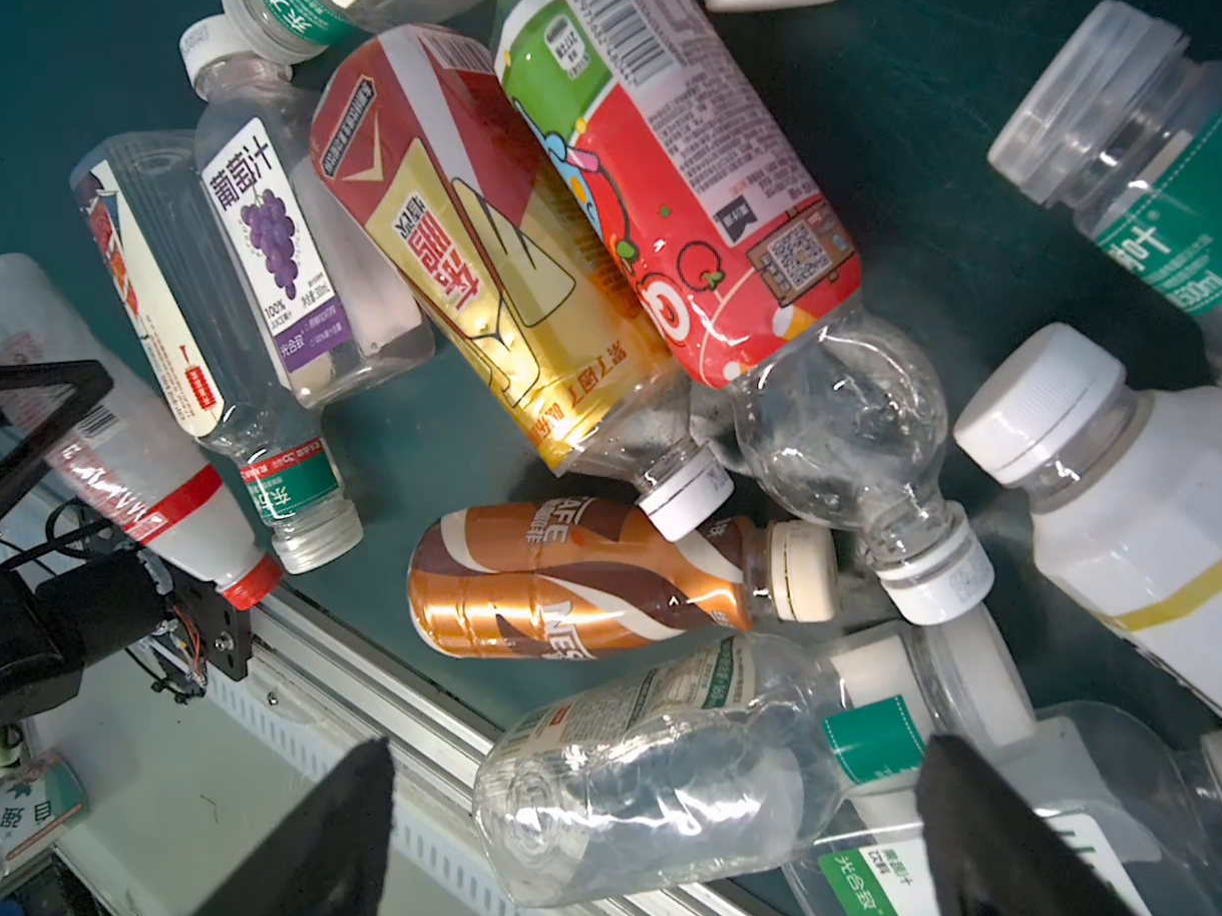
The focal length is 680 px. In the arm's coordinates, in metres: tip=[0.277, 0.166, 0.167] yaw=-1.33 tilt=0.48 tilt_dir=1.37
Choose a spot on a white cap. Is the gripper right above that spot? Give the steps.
White cap: at (1045, 393)
Where the gripper would land: (814, 499)
Offset right in the picture ≈ 0.053 m
Offset up in the picture ≈ 0.035 m
Picture right, in the arm's axes = (cos(yaw), sin(yaw)) = (cos(-1.33), sin(-1.33)) = (0.238, -0.971)
Picture up, in the arm's axes = (-sin(yaw), cos(yaw)) = (0.971, 0.238)
Move = offset right · picture right + offset up · picture up = 0.053 · (0.238, -0.971) + 0.035 · (0.971, 0.238) = (0.047, -0.043) m
Goal = tip + move = (0.277, 0.166) + (0.047, -0.043) = (0.324, 0.123) m
Length of the move = √(0.047² + (-0.043)²) = 0.064 m
Lined up (within 0.02 m)? 0.064 ≥ 0.02, so no
